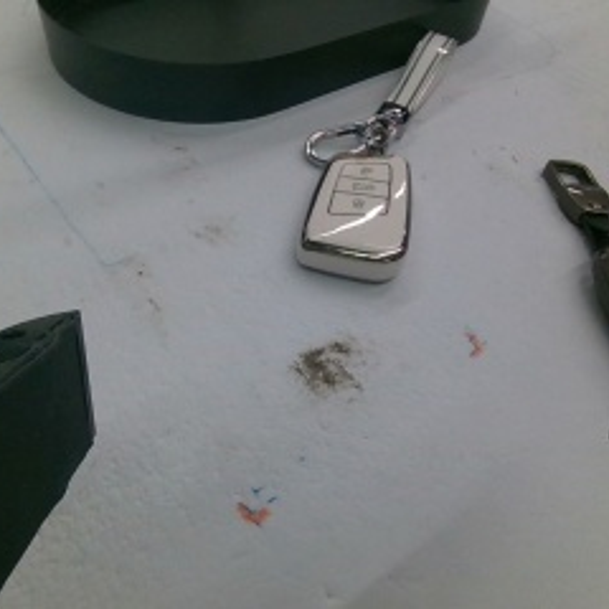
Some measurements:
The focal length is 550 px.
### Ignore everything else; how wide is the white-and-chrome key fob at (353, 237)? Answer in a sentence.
It measures about 3.7 cm.

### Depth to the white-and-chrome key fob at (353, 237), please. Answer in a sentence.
That's 20.2 cm.

